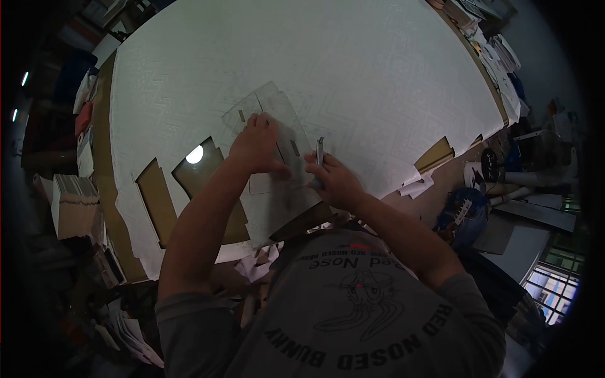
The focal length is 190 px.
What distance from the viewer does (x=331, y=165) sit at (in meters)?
0.408

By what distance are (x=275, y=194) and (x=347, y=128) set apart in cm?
23.5

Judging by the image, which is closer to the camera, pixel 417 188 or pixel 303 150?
pixel 303 150

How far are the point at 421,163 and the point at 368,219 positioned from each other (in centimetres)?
23.3

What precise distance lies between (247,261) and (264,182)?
1.111 meters

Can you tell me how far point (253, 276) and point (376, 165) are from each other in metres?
1.284

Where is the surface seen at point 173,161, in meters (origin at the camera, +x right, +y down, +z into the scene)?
(-0.354, -0.063, 0.461)

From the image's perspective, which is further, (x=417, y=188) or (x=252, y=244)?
(x=417, y=188)

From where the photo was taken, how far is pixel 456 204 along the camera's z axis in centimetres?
123.6

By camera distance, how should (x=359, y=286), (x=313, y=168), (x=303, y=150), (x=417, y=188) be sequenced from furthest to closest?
1. (x=417, y=188)
2. (x=303, y=150)
3. (x=313, y=168)
4. (x=359, y=286)

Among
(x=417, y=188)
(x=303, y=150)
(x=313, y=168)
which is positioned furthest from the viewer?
(x=417, y=188)

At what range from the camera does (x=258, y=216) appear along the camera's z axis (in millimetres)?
453

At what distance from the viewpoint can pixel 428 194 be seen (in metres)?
1.294

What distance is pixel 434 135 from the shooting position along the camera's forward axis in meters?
0.440

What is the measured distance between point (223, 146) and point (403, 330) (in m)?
0.512

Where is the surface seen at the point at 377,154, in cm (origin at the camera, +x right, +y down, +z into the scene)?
(19.2, -7.3, 44.1)

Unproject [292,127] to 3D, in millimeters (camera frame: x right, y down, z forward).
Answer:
(-18, -134, 448)

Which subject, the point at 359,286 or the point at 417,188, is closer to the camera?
the point at 359,286

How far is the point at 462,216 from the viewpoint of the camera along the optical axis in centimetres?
113.3

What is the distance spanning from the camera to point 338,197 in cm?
38.1

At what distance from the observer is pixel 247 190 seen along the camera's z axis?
0.453 m

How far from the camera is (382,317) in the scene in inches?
7.33

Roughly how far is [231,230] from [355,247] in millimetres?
289
